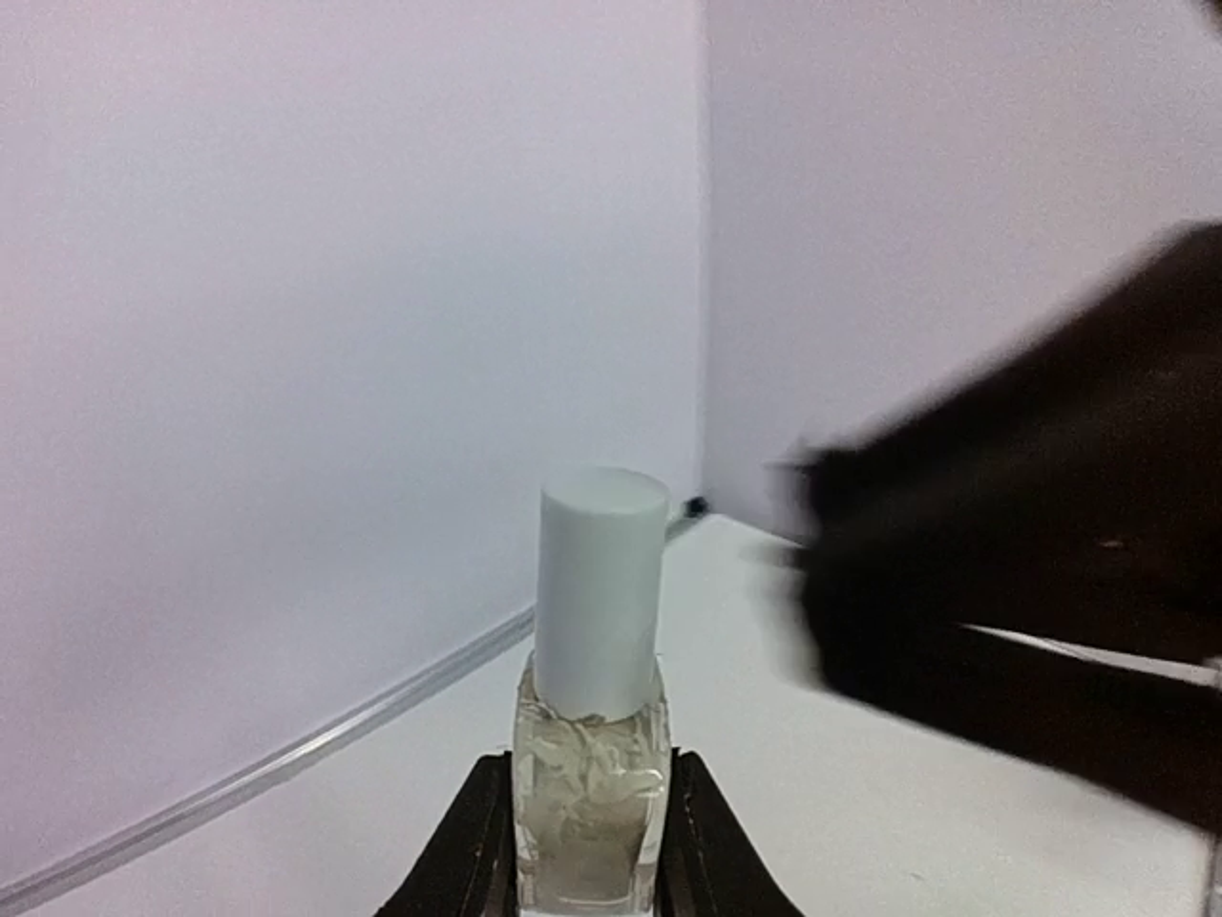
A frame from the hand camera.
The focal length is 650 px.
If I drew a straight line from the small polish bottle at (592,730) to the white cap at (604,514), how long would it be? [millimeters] about 31 millimeters
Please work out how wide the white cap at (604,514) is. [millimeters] about 15 millimeters
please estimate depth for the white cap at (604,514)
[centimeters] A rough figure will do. about 8 centimeters
